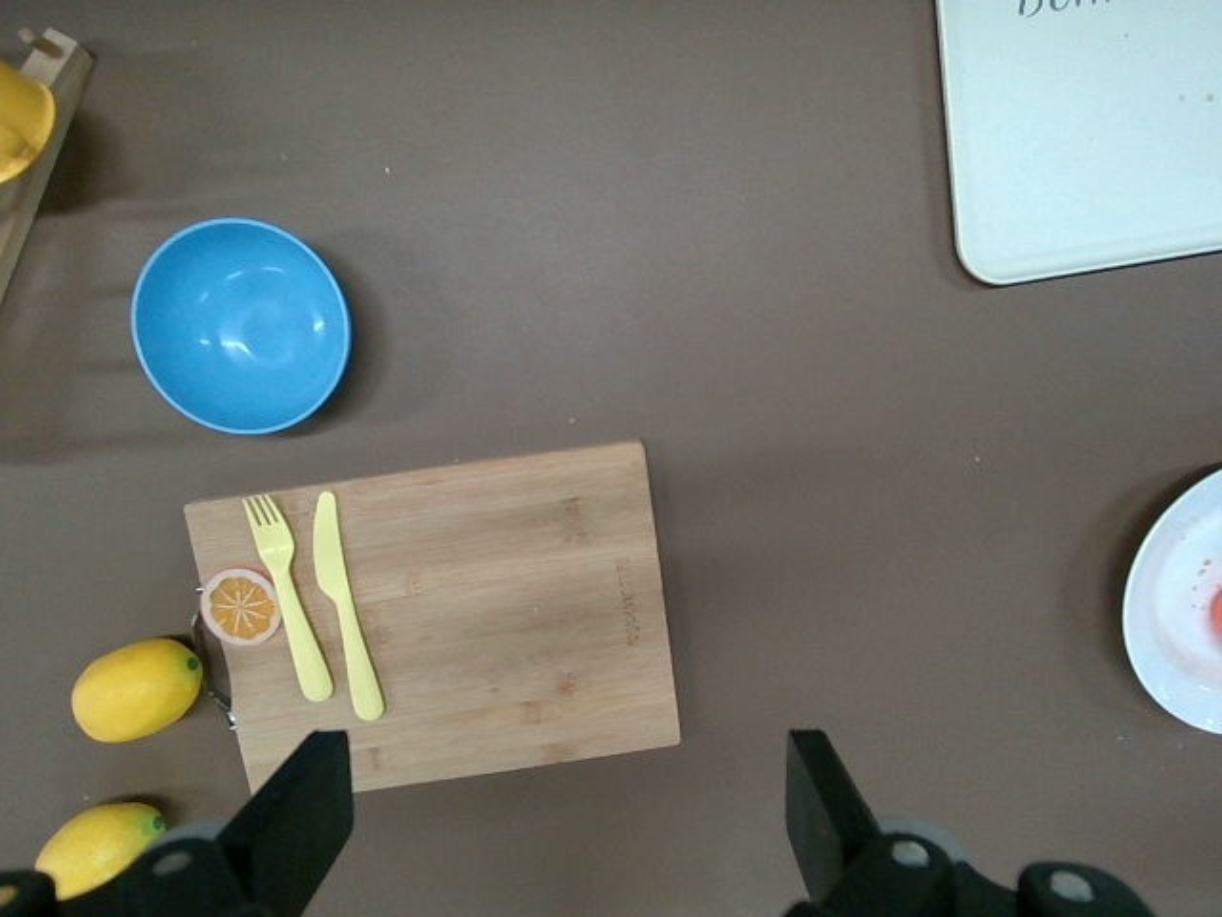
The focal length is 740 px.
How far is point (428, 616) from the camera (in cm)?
54.2
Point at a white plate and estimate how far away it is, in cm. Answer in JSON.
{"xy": [1173, 644], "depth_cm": 58.9}
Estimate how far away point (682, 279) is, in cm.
53.0
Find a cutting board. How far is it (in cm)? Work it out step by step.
Pixel: (506, 574)
Opposite edges: (226, 651), (662, 594)
Span in the image = √((662 − 226)² + (651 − 594)²) = 440 px
True span ≈ 32.2 cm
Depth = focal length × true span / span in the image = 740 × 32.2 / 440 = 54.2 cm
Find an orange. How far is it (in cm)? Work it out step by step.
Pixel: (239, 606)
Opposite edges: (201, 606), (277, 606)
Span in the image = 277 − 201 = 76 px
True span ≈ 5.5 cm
Depth = focal length × true span / span in the image = 740 × 5.5 / 76 = 53.6 cm
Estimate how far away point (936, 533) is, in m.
0.568
